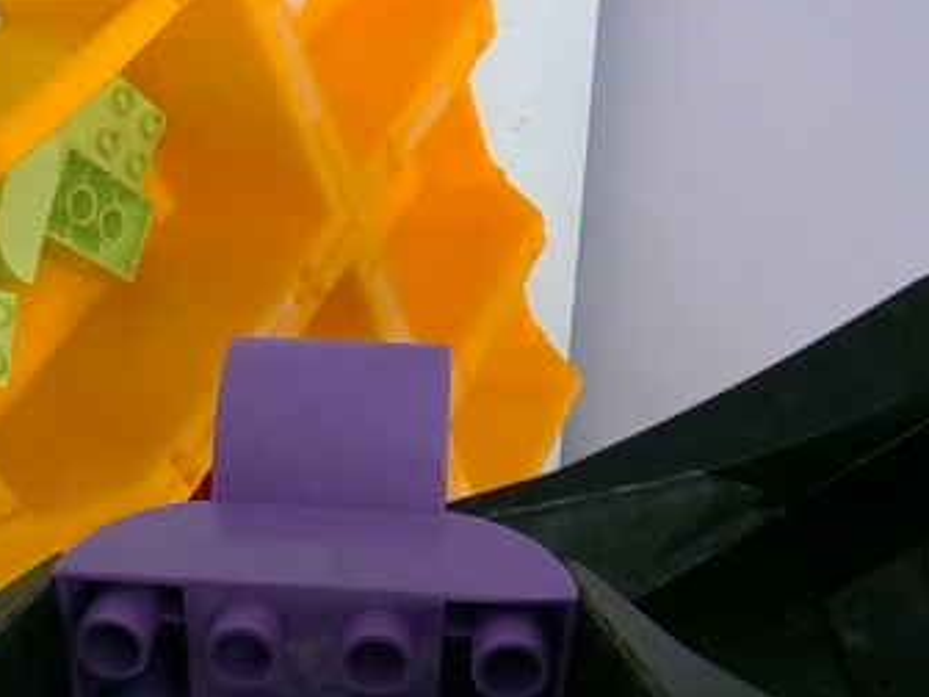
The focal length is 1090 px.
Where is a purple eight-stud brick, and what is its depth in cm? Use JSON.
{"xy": [313, 623], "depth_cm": 12.7}
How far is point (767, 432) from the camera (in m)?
0.185
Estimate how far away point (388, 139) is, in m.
0.419
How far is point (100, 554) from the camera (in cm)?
13.2
